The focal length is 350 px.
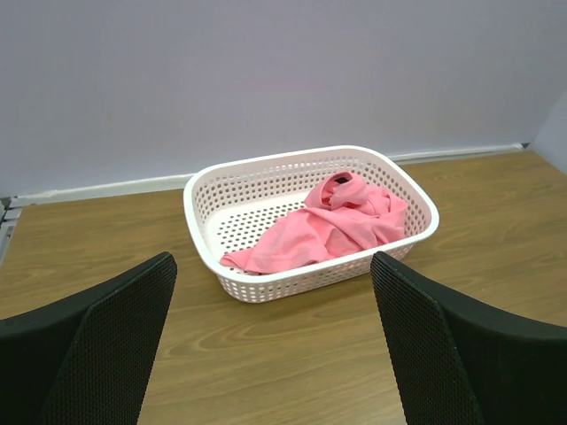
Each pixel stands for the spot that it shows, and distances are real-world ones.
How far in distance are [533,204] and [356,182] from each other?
0.45 meters

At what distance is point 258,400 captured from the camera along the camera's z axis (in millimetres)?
383

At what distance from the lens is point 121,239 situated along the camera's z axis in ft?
1.74

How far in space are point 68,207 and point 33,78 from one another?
0.652 feet

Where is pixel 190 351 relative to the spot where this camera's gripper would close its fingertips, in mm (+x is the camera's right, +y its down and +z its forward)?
(-110, 146, 267)

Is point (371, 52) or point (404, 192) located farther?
point (371, 52)

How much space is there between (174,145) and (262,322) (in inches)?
13.97

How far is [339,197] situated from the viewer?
49.7cm

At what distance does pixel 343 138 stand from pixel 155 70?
14.80 inches

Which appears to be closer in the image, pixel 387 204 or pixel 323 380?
pixel 323 380

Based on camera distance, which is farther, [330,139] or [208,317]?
[330,139]

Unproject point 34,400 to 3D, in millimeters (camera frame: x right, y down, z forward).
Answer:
(-50, 36, 68)

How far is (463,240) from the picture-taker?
59.9 centimetres

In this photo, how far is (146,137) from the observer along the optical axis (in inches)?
23.31

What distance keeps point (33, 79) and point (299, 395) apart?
554 millimetres

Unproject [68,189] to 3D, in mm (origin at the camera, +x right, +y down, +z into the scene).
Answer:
(-385, -50, 608)

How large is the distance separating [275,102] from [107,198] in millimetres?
337

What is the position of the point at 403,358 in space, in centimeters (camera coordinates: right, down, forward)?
(3.8, 4.6, 11.2)

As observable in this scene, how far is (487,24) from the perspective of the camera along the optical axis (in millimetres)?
634

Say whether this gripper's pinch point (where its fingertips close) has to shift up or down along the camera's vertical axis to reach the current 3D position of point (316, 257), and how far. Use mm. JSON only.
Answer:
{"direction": "down", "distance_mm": 34}

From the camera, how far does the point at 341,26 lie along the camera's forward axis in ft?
1.84

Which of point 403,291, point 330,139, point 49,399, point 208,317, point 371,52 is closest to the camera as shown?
point 49,399

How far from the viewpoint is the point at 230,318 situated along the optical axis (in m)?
0.45

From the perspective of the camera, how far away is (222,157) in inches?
26.05

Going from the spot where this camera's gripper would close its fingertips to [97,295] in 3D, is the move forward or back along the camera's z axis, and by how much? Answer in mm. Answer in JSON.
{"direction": "back", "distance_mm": 54}

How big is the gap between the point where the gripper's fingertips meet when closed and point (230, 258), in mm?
372

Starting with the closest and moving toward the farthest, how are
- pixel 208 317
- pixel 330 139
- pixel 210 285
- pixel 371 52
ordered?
pixel 208 317 → pixel 210 285 → pixel 371 52 → pixel 330 139
